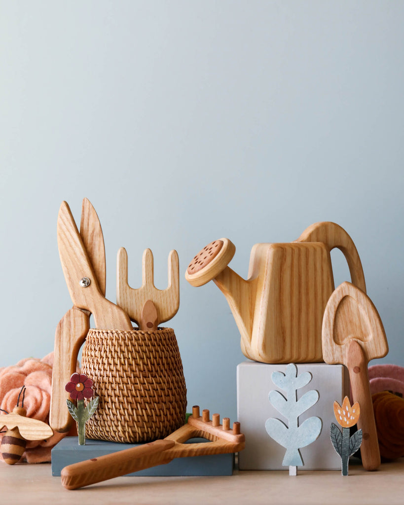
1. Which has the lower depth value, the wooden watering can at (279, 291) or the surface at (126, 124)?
The wooden watering can at (279, 291).
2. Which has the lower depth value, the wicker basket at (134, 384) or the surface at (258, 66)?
The wicker basket at (134, 384).
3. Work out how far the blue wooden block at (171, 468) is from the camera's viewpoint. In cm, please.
83 centimetres.
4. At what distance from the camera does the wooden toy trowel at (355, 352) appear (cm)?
83 centimetres.
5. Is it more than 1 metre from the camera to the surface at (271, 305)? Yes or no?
No.
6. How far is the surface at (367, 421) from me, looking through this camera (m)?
0.83 metres.
